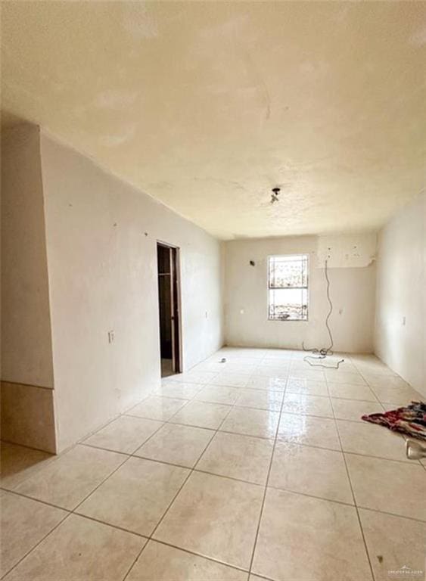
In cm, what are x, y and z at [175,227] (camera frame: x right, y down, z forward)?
(-59, -98, 404)

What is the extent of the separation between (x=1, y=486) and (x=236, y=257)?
536 cm

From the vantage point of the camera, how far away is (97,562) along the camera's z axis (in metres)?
1.27

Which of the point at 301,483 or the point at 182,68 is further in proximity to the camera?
the point at 301,483

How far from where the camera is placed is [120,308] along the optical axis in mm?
2863

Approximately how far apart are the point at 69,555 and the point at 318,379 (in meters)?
3.45

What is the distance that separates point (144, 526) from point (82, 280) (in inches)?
73.6

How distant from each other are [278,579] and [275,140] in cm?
272

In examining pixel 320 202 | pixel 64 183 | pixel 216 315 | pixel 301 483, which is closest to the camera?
pixel 301 483

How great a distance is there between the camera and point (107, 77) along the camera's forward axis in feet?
4.82

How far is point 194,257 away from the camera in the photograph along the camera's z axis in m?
4.72

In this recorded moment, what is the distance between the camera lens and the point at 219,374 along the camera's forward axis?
4160mm

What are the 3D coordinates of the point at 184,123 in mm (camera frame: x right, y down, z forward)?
(-209, -1212, 1882)

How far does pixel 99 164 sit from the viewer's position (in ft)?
8.20

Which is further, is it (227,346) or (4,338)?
(227,346)

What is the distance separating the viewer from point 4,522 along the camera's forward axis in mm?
1502

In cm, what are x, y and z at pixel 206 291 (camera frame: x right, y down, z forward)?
(-12, 2, 531)

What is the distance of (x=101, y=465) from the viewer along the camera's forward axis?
6.54 ft

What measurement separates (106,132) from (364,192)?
9.92 ft

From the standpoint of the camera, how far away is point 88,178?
243 cm

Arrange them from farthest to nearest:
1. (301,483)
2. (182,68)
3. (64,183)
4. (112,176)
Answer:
(112,176)
(64,183)
(301,483)
(182,68)

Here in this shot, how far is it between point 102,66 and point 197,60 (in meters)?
0.52

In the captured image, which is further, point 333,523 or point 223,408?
point 223,408
